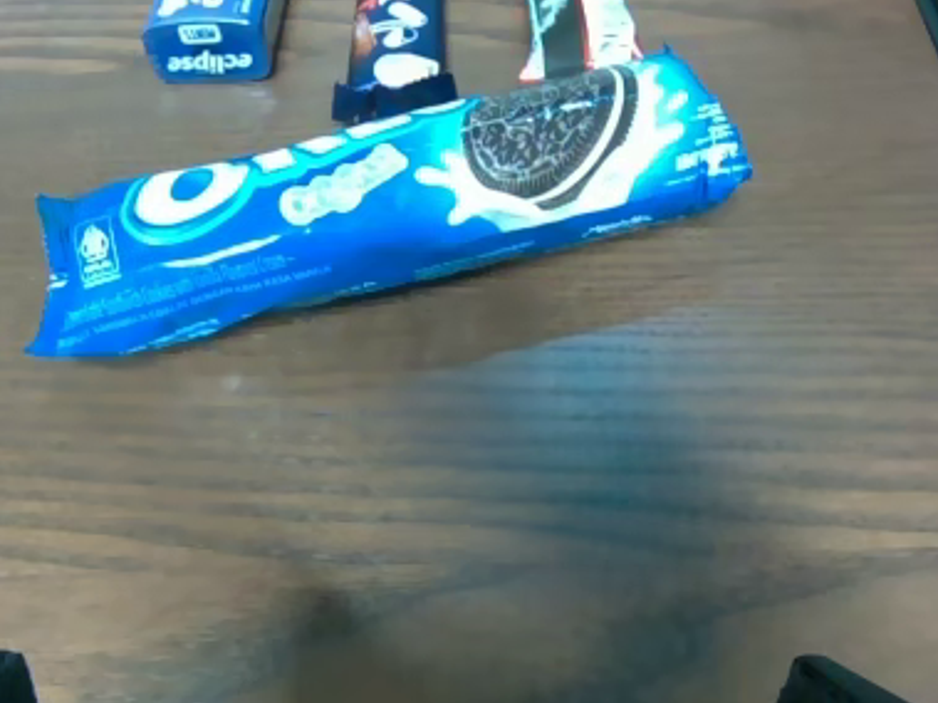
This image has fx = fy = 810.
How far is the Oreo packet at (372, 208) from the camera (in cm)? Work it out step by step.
True size ~ 17.0 cm
Edges: (51, 284), (730, 124)
Apparent size = sqrt((730 - 51)**2 + (284 - 124)**2) = 698 px
Depth = focal length * true size / apparent size = 810 * 17.0 / 698 = 19.7 cm
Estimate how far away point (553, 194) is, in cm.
19.6
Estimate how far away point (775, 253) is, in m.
0.222
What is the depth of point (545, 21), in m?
0.260
